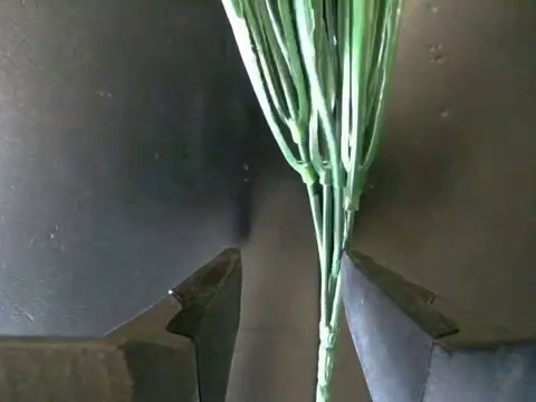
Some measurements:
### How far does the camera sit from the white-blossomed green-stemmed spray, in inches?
around 3 in

